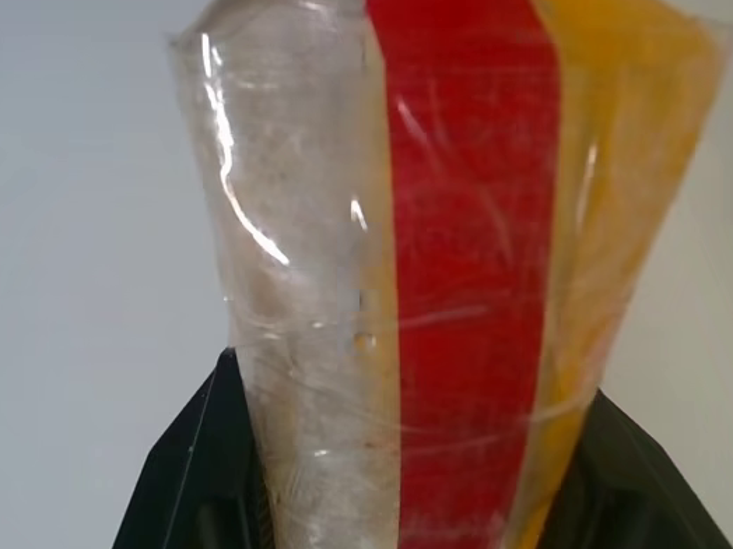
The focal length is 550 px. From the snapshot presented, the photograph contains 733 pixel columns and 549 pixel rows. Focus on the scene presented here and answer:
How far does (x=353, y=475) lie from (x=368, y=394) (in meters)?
0.010

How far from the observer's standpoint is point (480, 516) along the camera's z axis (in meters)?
0.066

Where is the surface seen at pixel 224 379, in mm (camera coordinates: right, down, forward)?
(-19, 14, 72)

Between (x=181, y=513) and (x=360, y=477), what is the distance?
21 mm

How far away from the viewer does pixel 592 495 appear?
6.3 centimetres

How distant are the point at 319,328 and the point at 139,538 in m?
0.031

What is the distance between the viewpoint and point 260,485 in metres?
0.066

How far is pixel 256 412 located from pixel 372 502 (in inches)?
0.72

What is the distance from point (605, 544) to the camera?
0.210ft

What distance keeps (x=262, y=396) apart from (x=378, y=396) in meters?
0.015

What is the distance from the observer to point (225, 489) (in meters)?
0.061

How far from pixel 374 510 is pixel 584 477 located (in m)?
0.025

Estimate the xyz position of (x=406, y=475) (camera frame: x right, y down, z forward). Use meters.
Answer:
(0.005, 0.024, 0.065)

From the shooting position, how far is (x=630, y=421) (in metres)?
0.072

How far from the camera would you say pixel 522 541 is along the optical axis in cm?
6.8

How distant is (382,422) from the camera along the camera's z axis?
0.212 ft

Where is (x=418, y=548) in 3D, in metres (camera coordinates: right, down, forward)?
(0.007, 0.034, 0.068)

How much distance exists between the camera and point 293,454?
67 millimetres
